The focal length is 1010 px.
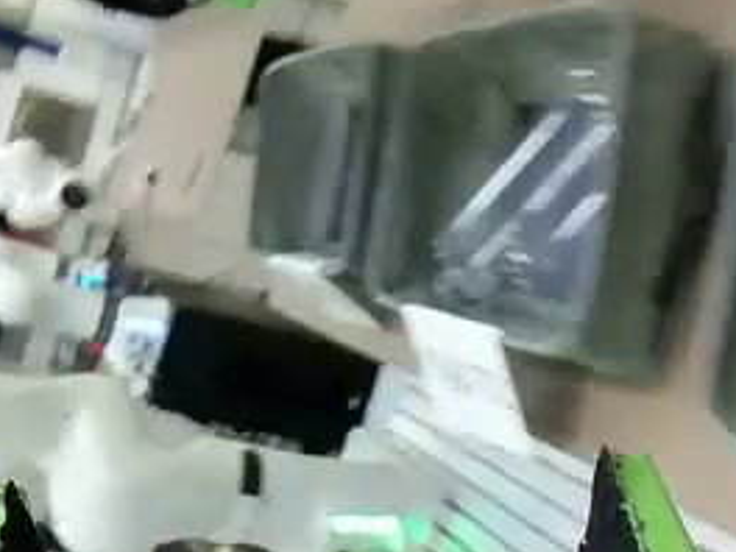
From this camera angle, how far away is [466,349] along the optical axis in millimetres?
704

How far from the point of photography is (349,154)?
116.5cm

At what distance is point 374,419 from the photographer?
1.256m

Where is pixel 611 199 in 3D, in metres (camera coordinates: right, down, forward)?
(0.143, -0.044, 0.582)

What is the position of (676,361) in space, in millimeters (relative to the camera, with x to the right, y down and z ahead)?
(197, 54, 629)

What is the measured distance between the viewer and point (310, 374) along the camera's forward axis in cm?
215.8

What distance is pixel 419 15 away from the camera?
109.2 cm

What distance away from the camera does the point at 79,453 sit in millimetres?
989

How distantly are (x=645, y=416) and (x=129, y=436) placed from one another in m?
0.570

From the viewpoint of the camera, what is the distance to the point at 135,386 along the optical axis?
2.118m

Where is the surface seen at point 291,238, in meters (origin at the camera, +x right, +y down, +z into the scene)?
(-0.088, -0.043, 1.166)

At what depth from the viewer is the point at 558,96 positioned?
79.8cm

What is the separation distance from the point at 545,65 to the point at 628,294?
0.251 m

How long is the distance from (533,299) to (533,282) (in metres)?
0.016

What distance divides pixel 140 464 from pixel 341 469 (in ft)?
0.782

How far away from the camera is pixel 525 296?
77.1cm

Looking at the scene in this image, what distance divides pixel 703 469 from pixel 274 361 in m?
1.599

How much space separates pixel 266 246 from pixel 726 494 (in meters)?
0.696
